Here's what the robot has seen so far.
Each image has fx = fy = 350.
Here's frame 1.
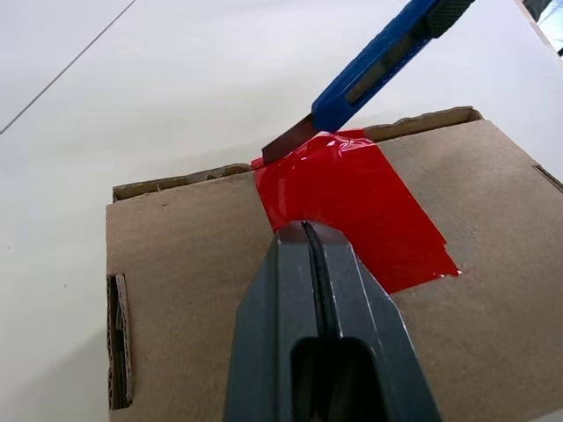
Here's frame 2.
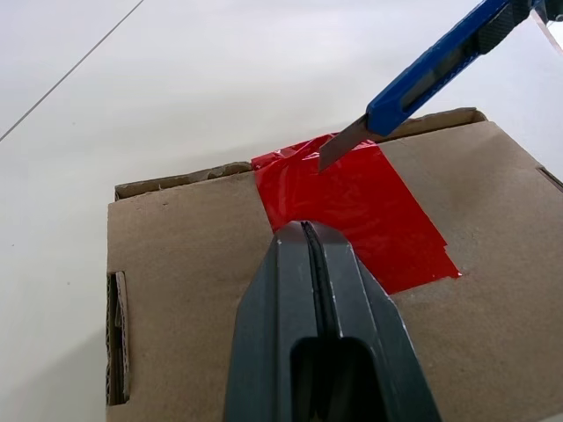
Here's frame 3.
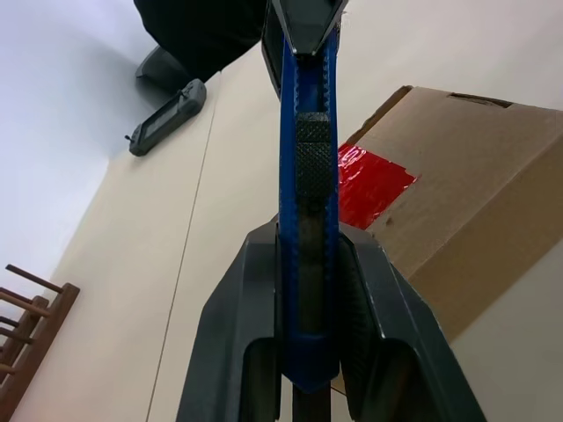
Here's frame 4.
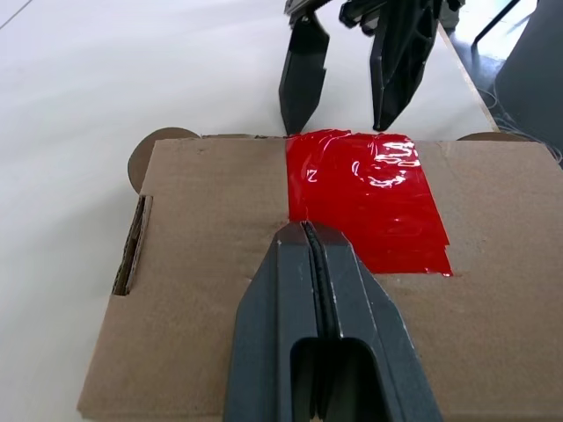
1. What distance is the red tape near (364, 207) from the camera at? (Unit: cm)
11.1 centimetres
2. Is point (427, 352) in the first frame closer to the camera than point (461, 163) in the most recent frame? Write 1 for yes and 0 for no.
1
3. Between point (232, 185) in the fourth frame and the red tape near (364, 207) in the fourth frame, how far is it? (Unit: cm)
4.4 centimetres
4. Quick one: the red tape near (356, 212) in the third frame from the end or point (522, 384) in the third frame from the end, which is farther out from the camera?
the red tape near (356, 212) in the third frame from the end
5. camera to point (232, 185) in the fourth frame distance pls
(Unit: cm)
11.8 centimetres
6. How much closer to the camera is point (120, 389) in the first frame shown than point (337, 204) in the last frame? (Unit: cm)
3.2 centimetres
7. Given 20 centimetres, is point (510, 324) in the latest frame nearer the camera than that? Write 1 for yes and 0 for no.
1
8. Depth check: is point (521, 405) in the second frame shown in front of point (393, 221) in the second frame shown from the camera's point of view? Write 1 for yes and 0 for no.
1
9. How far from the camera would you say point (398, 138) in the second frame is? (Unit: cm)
13.8 centimetres
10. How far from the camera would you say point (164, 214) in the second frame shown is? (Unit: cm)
11.1 centimetres
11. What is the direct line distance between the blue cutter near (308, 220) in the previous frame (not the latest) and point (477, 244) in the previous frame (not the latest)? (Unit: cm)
9.7 centimetres
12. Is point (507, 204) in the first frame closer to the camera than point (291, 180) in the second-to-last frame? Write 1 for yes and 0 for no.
0
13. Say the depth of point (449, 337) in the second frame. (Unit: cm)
8.7 centimetres
